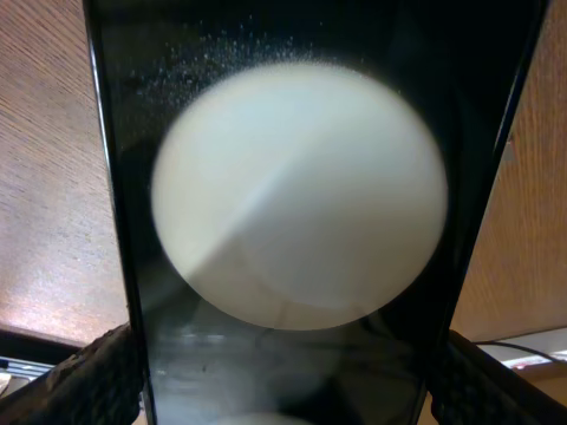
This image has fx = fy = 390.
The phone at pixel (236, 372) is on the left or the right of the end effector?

Left.

